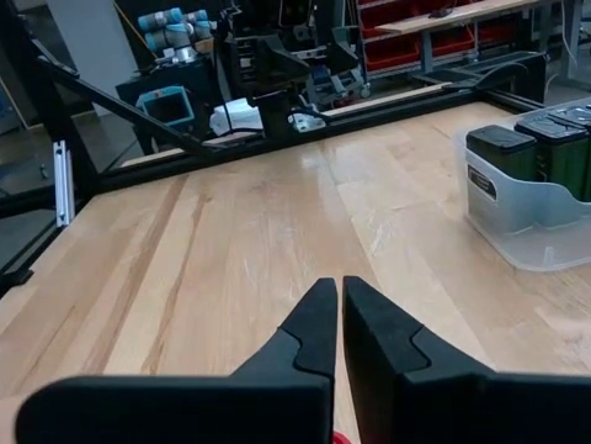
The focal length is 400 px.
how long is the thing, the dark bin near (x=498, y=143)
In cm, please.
The length of the dark bin near (x=498, y=143) is about 5.8 cm.
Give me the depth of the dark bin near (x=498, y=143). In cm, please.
The depth of the dark bin near (x=498, y=143) is 32.6 cm.
